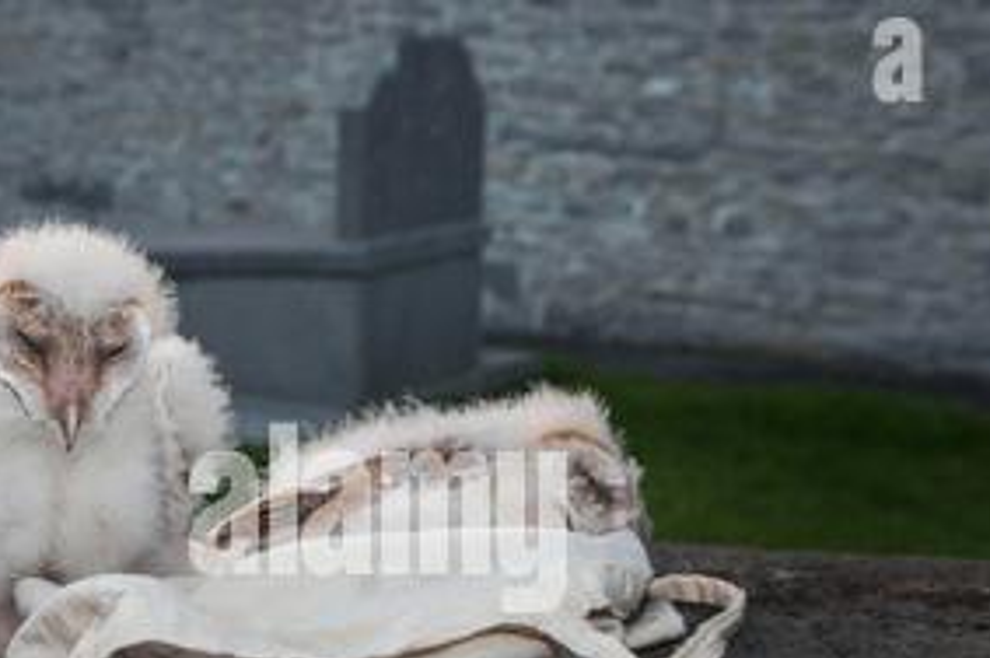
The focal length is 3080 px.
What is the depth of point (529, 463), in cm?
126.7
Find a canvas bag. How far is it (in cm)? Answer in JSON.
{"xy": [404, 614], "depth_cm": 116.9}
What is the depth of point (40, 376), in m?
1.160
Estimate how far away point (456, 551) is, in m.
1.204
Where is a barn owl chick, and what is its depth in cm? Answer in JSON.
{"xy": [43, 446], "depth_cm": 117.4}
